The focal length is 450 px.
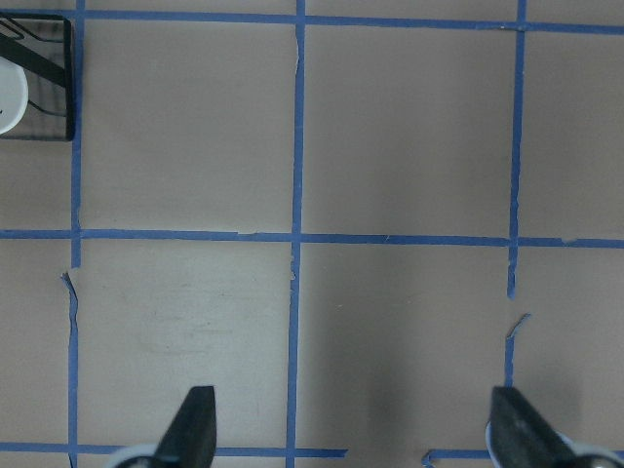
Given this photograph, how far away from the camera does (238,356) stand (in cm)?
49.9

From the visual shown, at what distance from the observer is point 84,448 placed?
0.499 metres

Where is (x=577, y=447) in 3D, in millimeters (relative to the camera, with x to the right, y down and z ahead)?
(294, 241, 505)

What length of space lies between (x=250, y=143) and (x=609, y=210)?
40.6 cm

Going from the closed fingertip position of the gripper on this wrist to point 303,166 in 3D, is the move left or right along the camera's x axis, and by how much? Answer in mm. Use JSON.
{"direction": "left", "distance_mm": 26}

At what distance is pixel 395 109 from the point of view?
0.496 m

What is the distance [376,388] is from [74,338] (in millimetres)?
338

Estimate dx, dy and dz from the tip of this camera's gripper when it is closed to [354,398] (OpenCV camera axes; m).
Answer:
(0.031, 0.125, 0.341)

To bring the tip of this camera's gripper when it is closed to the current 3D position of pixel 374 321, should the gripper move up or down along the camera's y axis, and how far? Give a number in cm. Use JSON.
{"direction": "down", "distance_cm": 3.9}

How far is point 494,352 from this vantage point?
0.503 m

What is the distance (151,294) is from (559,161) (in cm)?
47.4

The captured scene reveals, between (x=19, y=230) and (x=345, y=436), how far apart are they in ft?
1.394

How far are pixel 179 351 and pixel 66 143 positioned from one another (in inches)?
10.17

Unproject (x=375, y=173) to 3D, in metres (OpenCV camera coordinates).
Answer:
(0.066, -0.066, 0.497)

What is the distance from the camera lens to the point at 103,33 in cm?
48.9

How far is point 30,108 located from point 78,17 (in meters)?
0.112

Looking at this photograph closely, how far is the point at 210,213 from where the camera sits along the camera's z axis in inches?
19.49

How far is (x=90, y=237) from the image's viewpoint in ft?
1.619

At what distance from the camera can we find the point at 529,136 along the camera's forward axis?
0.499 m

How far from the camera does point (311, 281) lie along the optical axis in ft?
1.635

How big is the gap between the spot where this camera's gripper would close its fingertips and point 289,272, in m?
0.340

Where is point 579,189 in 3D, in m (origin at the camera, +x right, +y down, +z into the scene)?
(0.293, -0.049, 0.500)
